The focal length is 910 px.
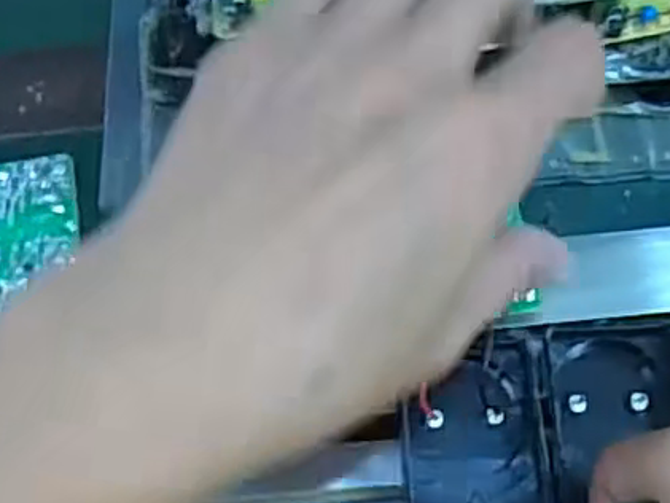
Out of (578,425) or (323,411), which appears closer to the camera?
(323,411)

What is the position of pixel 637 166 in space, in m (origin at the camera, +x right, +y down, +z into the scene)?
(0.125, -0.036, 0.376)

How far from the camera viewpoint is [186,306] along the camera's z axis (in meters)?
0.182

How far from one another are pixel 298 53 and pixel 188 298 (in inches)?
2.58

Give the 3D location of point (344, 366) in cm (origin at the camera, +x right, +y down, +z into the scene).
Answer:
(0.2, 2.4, 19.2)

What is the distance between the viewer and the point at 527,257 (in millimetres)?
252

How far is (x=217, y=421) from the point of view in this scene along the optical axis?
0.182 m

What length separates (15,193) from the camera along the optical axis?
300 mm

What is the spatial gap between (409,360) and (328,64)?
7.0 centimetres

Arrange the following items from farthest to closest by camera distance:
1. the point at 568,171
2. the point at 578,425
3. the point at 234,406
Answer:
the point at 568,171 → the point at 578,425 → the point at 234,406

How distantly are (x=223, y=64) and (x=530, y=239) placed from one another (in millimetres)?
99

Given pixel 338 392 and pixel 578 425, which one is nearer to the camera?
pixel 338 392

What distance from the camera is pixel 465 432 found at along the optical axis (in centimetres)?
29.5

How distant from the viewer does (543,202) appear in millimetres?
382

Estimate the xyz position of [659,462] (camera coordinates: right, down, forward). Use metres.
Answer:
(0.075, 0.048, 0.215)

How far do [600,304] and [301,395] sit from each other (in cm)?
17.5

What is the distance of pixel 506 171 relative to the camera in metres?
0.196

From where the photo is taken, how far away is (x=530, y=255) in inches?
10.00

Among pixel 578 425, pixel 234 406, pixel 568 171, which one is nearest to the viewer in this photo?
pixel 234 406

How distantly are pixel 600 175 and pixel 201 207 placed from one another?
236 millimetres

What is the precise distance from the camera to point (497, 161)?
7.60 inches

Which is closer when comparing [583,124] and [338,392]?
[338,392]

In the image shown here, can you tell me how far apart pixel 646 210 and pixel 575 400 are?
122 millimetres
